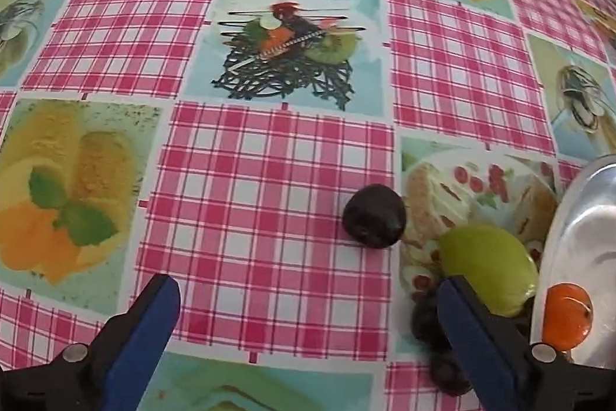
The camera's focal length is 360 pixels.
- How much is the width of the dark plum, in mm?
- roughly 28 millimetres
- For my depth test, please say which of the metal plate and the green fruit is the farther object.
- the metal plate
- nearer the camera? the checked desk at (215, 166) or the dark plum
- the dark plum
